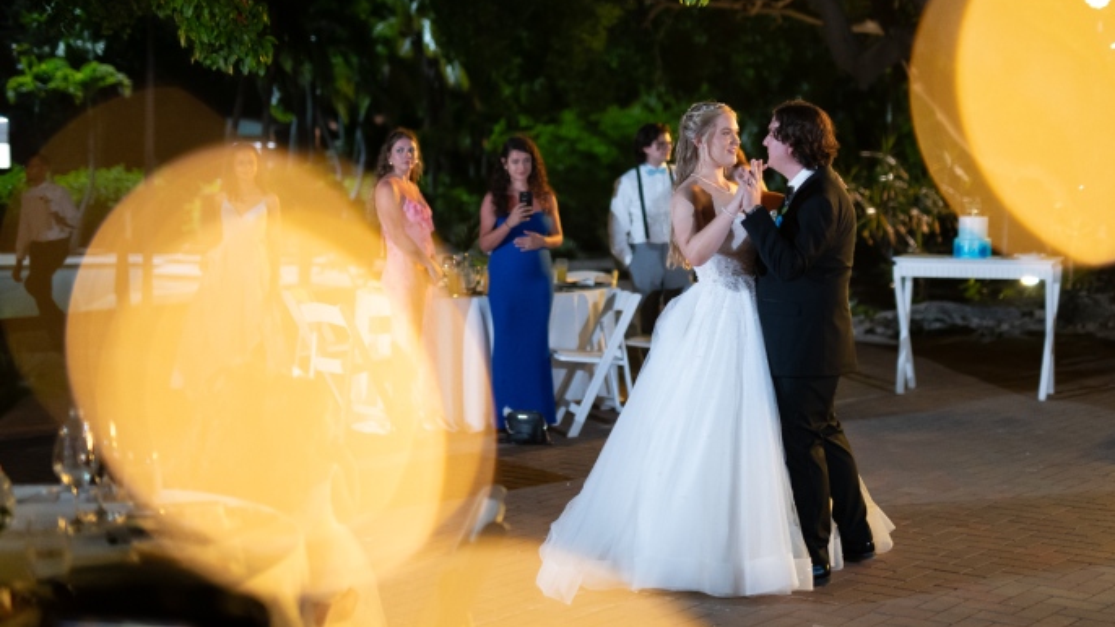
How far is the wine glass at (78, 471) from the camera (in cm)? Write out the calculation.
Edges: (75, 407), (76, 520)
True span ≈ 31.0 cm
Span in the image = √((76 − 75)² + (520 − 407)²) = 113 px
Focal length ≈ 1410 px
Depth = focal length × true span / span in the image = 1410 × 31.0 / 113 = 386.8 cm
